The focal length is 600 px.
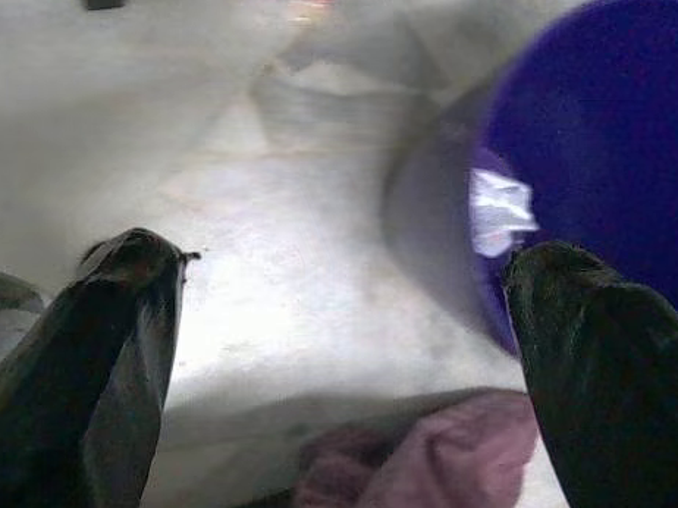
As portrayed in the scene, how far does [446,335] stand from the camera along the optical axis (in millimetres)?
651

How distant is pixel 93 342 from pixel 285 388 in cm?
56.2

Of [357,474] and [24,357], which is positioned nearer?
[24,357]

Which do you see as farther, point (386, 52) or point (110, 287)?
point (386, 52)

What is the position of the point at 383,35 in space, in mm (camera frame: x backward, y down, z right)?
(-621, -226, 45)

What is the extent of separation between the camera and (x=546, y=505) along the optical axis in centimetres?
70.1

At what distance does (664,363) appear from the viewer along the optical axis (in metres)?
0.068

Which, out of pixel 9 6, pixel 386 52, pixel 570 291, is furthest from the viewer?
pixel 386 52

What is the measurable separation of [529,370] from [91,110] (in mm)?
552

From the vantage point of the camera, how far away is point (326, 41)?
1.989 feet

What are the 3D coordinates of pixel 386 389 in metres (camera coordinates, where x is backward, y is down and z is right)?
(-0.642, 0.143, 0.049)

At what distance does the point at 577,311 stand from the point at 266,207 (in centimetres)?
53.8

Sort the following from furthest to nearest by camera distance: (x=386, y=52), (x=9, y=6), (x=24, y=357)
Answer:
(x=386, y=52) → (x=9, y=6) → (x=24, y=357)

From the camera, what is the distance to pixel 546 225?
60.0 centimetres

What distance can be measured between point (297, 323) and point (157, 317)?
536mm

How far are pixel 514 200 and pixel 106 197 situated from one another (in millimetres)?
399

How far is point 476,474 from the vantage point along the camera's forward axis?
0.532 meters

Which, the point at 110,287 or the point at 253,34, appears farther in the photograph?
the point at 253,34

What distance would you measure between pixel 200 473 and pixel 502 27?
0.561m

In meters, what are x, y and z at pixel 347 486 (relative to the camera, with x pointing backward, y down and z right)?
(-0.521, 0.199, 0.006)

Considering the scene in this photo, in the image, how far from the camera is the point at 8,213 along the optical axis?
54.5 cm

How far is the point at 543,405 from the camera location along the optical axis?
0.093 metres

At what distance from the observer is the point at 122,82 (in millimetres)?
560
